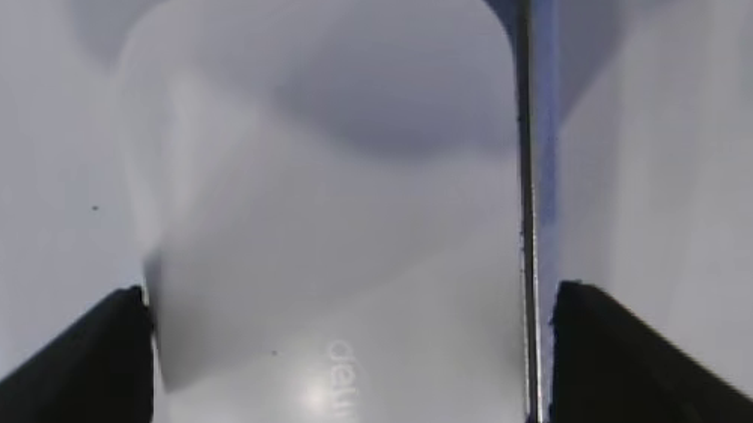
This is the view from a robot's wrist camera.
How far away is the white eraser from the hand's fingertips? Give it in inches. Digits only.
0.5
